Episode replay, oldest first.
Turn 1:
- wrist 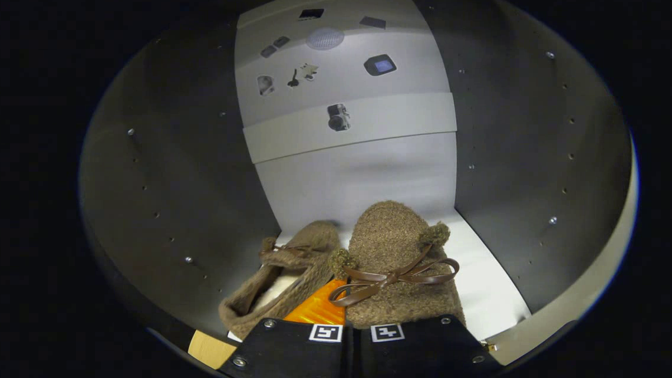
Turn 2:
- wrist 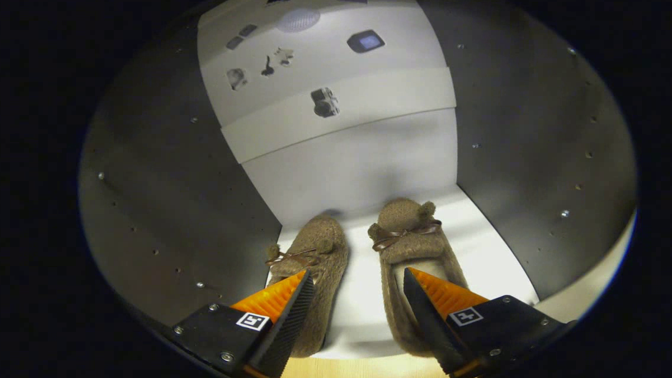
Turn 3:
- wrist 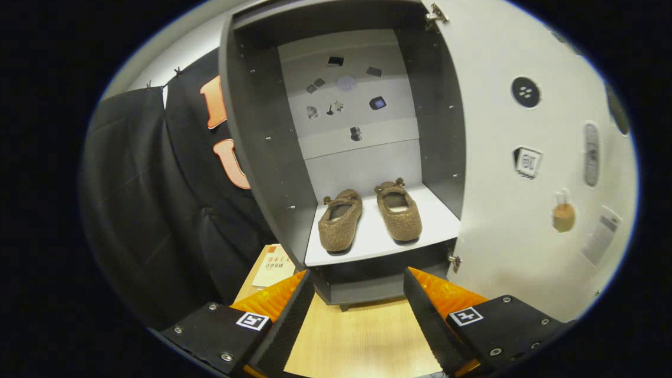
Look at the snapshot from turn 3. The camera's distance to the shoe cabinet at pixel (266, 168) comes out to 29.3 cm.
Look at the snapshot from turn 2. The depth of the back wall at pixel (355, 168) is 27.3 cm.
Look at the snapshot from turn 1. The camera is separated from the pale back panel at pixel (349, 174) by 29.1 cm.
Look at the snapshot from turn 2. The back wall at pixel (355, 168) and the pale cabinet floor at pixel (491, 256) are 23.0 cm apart.
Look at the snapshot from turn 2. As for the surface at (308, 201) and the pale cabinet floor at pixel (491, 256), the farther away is the surface at (308, 201).
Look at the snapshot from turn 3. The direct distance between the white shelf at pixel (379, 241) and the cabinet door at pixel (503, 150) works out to 29.4 cm.
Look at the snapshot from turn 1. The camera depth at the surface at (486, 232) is 18.9 cm.
